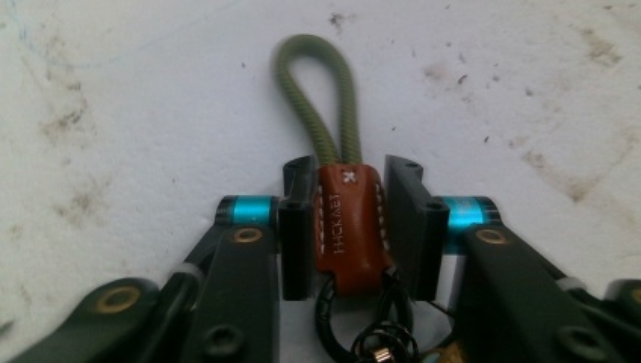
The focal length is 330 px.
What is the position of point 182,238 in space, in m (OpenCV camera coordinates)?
(-0.046, 0.019, 0.109)

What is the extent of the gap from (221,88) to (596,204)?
0.15m

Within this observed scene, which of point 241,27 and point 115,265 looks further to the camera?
point 241,27

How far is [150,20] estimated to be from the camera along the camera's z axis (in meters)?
0.15

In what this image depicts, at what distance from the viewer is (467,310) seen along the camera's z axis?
0.231ft

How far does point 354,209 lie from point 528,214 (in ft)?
0.21

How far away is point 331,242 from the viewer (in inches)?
3.57

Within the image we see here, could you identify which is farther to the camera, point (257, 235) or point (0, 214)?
point (0, 214)

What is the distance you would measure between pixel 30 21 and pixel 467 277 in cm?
21.0

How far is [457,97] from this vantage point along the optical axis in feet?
0.44

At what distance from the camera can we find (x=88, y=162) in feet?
0.40

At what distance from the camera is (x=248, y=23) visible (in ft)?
0.50

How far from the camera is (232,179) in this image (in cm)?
11.8

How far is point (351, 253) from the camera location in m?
0.09

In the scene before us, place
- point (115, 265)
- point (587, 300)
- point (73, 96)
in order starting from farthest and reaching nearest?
1. point (73, 96)
2. point (115, 265)
3. point (587, 300)

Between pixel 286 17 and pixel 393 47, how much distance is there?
0.05m

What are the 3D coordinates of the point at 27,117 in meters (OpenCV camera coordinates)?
(-0.117, -0.026, 0.130)

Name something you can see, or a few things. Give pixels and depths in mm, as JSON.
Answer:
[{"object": "keychain strap", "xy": [348, 220], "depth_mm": 92}]
